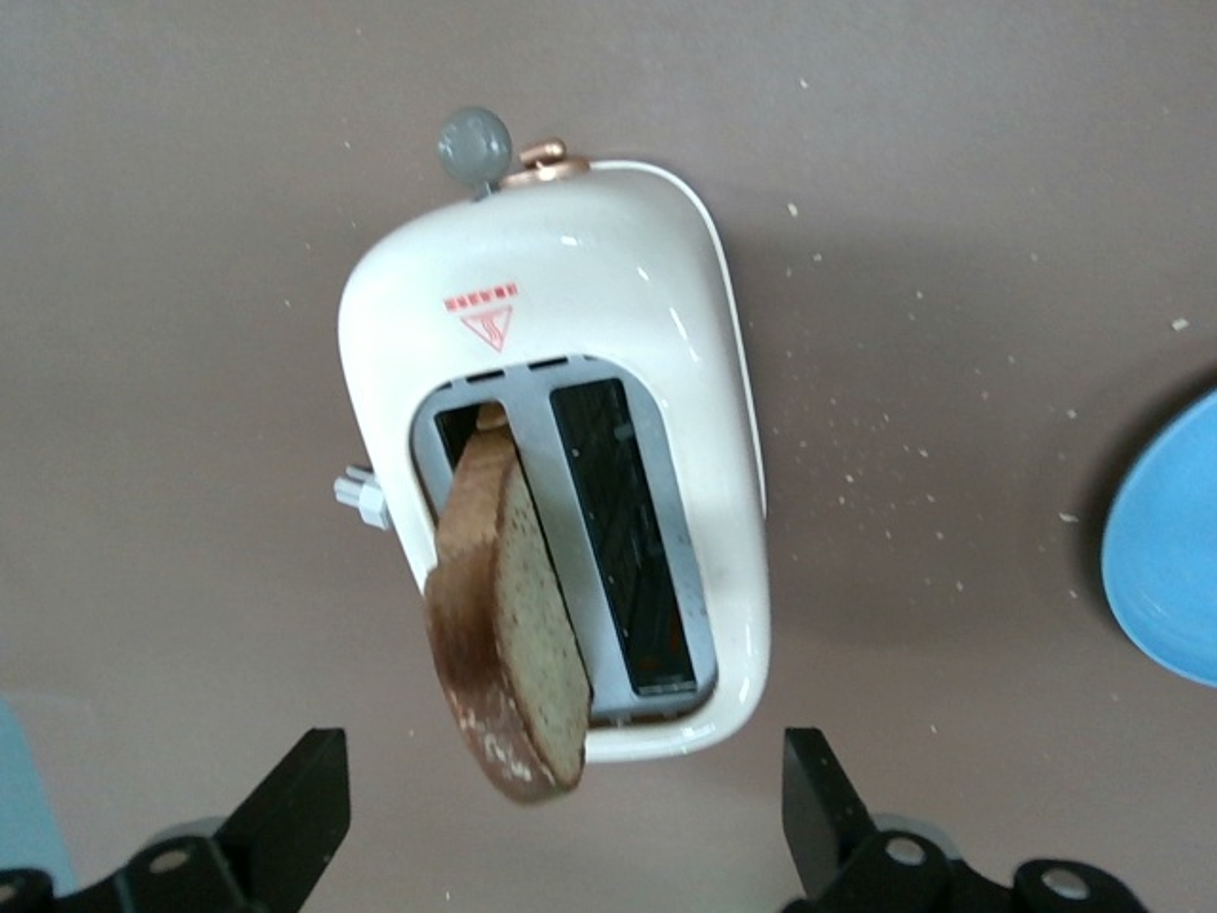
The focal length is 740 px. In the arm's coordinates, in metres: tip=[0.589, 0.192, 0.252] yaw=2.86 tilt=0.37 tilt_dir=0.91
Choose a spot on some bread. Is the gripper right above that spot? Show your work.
Bread: at (504, 647)
Going straight down, the gripper lands at: (629, 509)
Error right in the picture ≈ -0.026 m
Error up in the picture ≈ -0.005 m
Picture right, in the arm's axes = (cos(yaw), sin(yaw)) = (cos(2.86), sin(2.86)) = (-0.961, 0.278)
Picture up, in the arm's axes = (-sin(yaw), cos(yaw)) = (-0.278, -0.961)
Move = error right × picture right + error up × picture up = -0.026 × (-0.961, 0.278) + (-0.005) × (-0.278, -0.961) = (0.026, -0.002) m
New position = tip + move = (0.589, 0.192) + (0.026, -0.002) = (0.615, 0.190) m
Length of the move = √(0.026² + (-0.002)²) = 0.026 m
Lined up (within 0.02 m)? 0.026 ≥ 0.02, so no
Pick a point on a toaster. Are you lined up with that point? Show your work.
Toaster: at (563, 295)
Going straight down, the gripper lands at: (629, 509)
Error right in the picture ≈ -0.017 m
Error up in the picture ≈ 0.078 m
Picture right, in the arm's axes = (cos(yaw), sin(yaw)) = (cos(2.86), sin(2.86)) = (-0.961, 0.278)
Picture up, in the arm's axes = (-sin(yaw), cos(yaw)) = (-0.278, -0.961)
Move = error right × picture right + error up × picture up = -0.017 × (-0.961, 0.278) + 0.078 × (-0.278, -0.961) = (-0.005, -0.080) m
New position = tip + move = (0.589, 0.192) + (-0.005, -0.080) = (0.584, 0.112) m
Length of the move = √((-0.005)² + (-0.080)²) = 0.080 m
Lined up (within 0.02 m)? 0.080 ≥ 0.02, so no
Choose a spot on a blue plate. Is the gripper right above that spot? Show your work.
Blue plate: at (1160, 541)
Going straight down, the gripper lands at: (629, 509)
Error right in the picture ≈ 0.269 m
Error up in the picture ≈ -0.081 m
Picture right, in the arm's axes = (cos(yaw), sin(yaw)) = (cos(2.86), sin(2.86)) = (-0.961, 0.278)
Picture up, in the arm's axes = (-sin(yaw), cos(yaw)) = (-0.278, -0.961)
Move = error right × picture right + error up × picture up = 0.269 × (-0.961, 0.278) + (-0.081) × (-0.278, -0.961) = (-0.236, 0.153) m
New position = tip + move = (0.589, 0.192) + (-0.236, 0.153) = (0.353, 0.345) m
Length of the move = √((-0.236)² + 0.153²) = 0.281 m
Lined up (within 0.02 m)? 0.281 ≥ 0.02, so no
